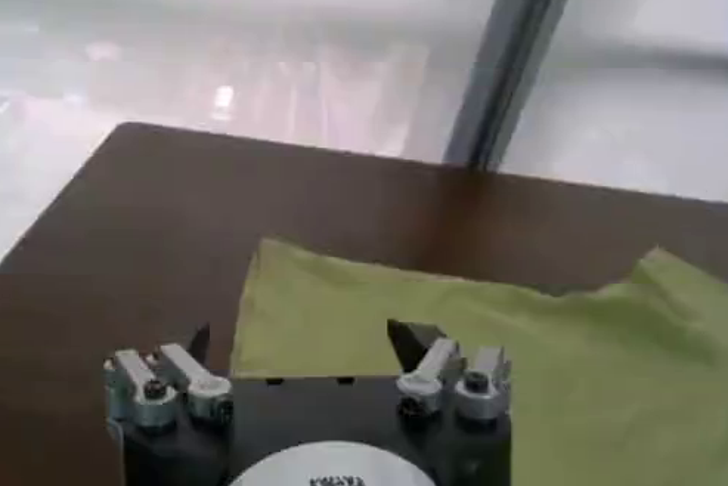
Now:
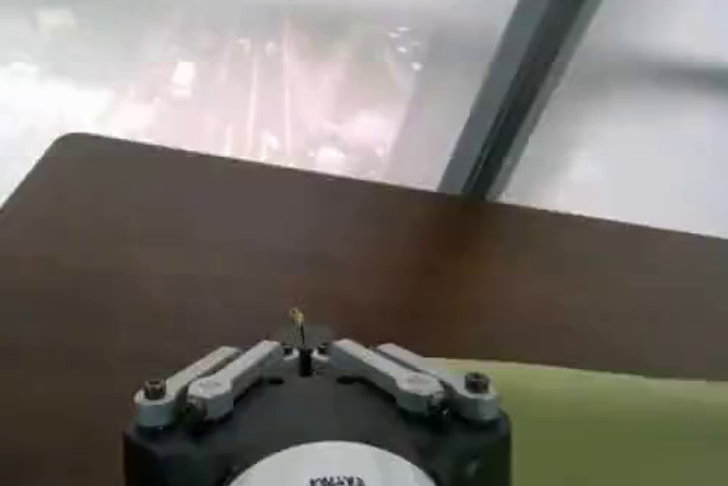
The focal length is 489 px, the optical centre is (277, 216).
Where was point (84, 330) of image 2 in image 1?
[148, 243]
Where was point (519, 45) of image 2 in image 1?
[503, 36]
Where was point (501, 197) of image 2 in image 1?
[500, 167]
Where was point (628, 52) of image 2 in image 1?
[603, 37]
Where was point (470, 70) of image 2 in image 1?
[462, 60]
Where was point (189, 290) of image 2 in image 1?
[222, 221]
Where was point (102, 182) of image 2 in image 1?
[157, 155]
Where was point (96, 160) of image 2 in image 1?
[152, 140]
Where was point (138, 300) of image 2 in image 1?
[185, 227]
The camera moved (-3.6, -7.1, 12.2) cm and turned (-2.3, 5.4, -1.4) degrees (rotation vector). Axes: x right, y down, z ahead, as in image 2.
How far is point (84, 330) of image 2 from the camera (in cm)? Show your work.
In image 1: (148, 243)
Lens distortion: small
Corrected for the turn = (148, 243) rotated by (2.3, -5.4, 1.4) degrees = (97, 220)
Parallax in y = 220 - 330 = -110 px
Pixels from centre = 220 - 216 = 4 px
Depth = (focal length · move down - pixels from centre · move ahead) / parallax = (489 · (-7.1) - 4 · 12.2) / (-110) = (-3471.9 - 48.8) / (-110) = -3520.7 / (-110) = 32.0 cm
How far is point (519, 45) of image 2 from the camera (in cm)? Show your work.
In image 1: (503, 36)
Lens distortion: small
Corrected for the turn = (503, 36) rotated by (2.3, -5.4, 1.4) degrees = (457, 26)
Parallax in x = 457 - 519 = -62 px
Pixels from centre = 457 - 277 = 180 px
Depth = (focal length · move right - pixels from centre · move ahead) / parallax = (489 · (-3.6) - 180 · 12.2) / (-62) = (-1760.4 - 2196) / (-62) = -3956.4 / (-62) = 63.8 cm
